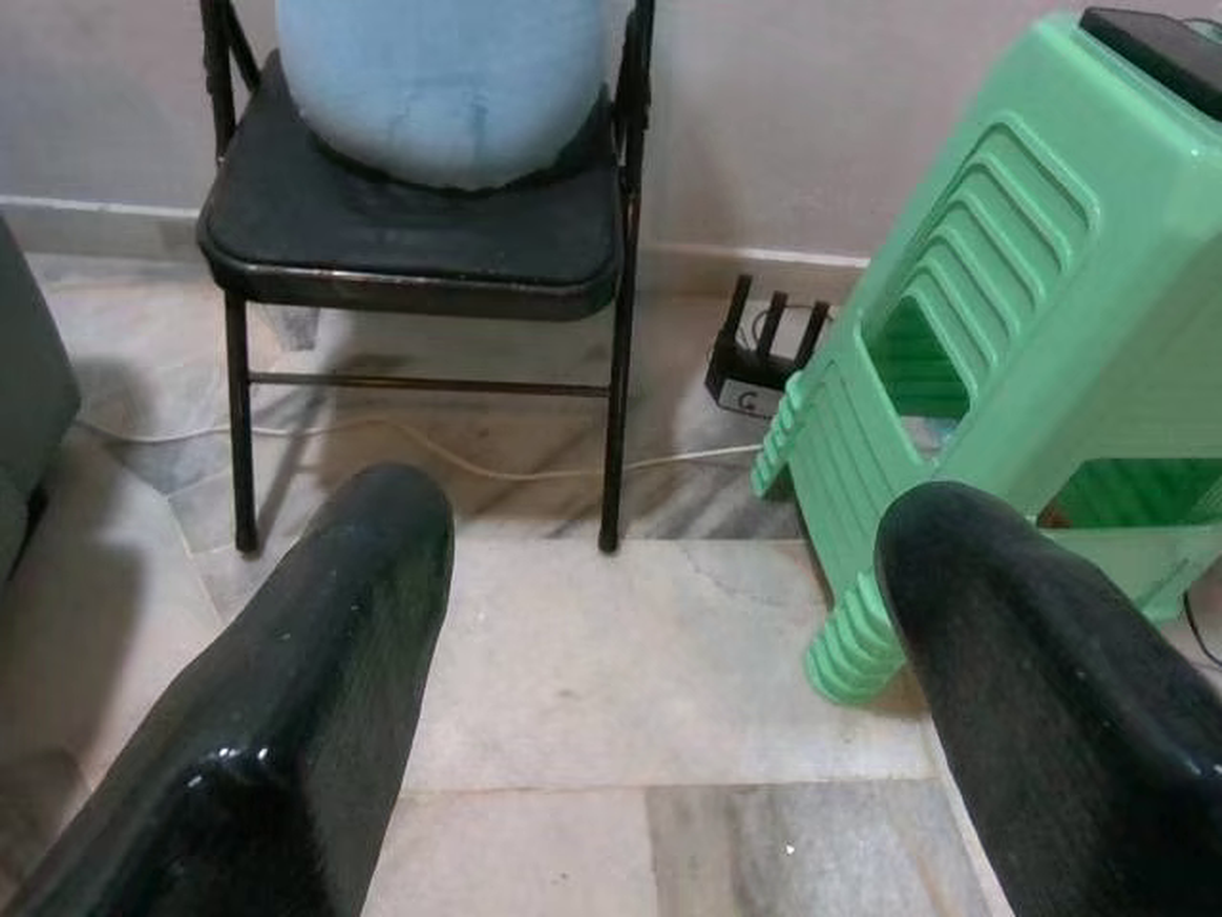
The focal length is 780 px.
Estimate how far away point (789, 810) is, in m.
0.764
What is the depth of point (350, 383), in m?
0.837
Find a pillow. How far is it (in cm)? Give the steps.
Pixel: (447, 94)
Edge pixels: (293, 95), (596, 95)
Apparent size = 596 - 293 = 303 px
Physical size: about 27.7 cm
Distance = focal length * physical size / apparent size = 780 * 27.7 / 303 = 71.3 cm
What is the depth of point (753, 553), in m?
0.945
